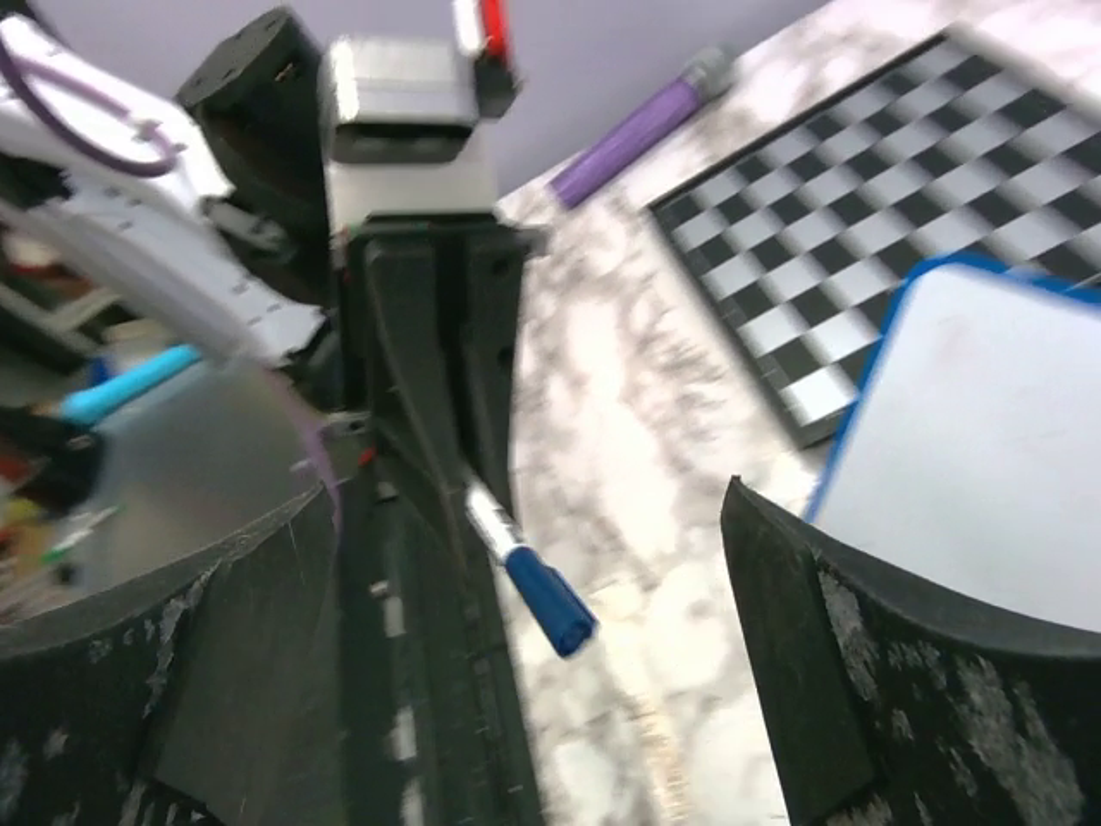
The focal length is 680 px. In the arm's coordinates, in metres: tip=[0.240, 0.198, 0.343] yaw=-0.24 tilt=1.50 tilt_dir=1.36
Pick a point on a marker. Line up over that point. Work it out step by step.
Marker: at (559, 611)
Going straight down, the gripper lands at: (775, 747)
Offset right in the image ≈ -0.007 m
Offset up in the image ≈ -0.012 m, after correcting for the viewing angle (in raw pixels, the point is above the landing spot)
Image right, in the arm's axes = (cos(yaw), sin(yaw)) = (cos(-0.24), sin(-0.24)) = (0.971, -0.238)
Image up, in the arm's axes = (-sin(yaw), cos(yaw)) = (0.238, 0.971)
Move = offset right * image right + offset up * image up = -0.007 * (0.971, -0.238) + (-0.012) * (0.238, 0.971) = (-0.010, -0.010) m
New position = tip + move = (0.240, 0.198) + (-0.010, -0.010) = (0.230, 0.188) m
Length of the move = sqrt((-0.010)^2 + (-0.010)^2) = 0.014 m
Lined up to begin with (within 0.02 m)? 0.014 < 0.02, so yes
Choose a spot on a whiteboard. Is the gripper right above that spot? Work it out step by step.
Whiteboard: at (960, 477)
Going straight down, the gripper lands at: (775, 747)
Offset right in the image ≈ 0.126 m
Offset up in the image ≈ 0.096 m
Image right, in the arm's axes = (cos(yaw), sin(yaw)) = (cos(-0.24), sin(-0.24)) = (0.971, -0.238)
Image up, in the arm's axes = (-sin(yaw), cos(yaw)) = (0.238, 0.971)
Move = offset right * image right + offset up * image up = 0.126 * (0.971, -0.238) + 0.096 * (0.238, 0.971) = (0.145, 0.063) m
New position = tip + move = (0.240, 0.198) + (0.145, 0.063) = (0.385, 0.261) m
Length of the move = sqrt(0.145^2 + 0.063^2) = 0.158 m
Lined up (within 0.02 m)? 0.158 >= 0.02, so no
